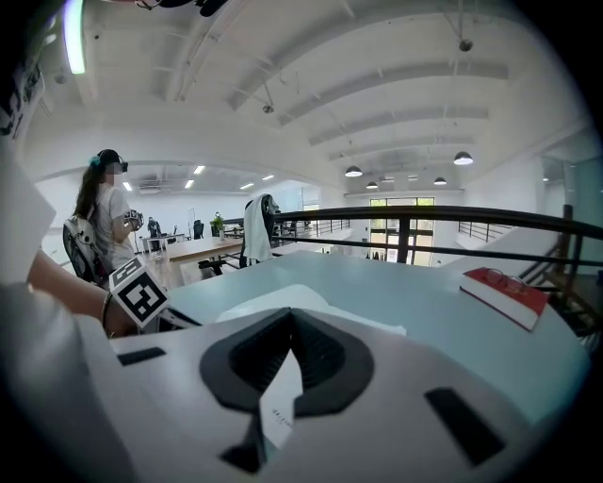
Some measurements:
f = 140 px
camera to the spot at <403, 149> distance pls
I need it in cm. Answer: Approx. 378.0 centimetres
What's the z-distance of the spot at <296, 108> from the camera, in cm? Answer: Approx. 266.6 centimetres
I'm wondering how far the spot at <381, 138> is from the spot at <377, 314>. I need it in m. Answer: Approx. 5.264 metres
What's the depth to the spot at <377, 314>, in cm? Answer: Approx. 29.0 centimetres
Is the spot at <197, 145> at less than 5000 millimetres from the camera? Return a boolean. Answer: True
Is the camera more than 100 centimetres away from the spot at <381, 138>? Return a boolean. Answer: True
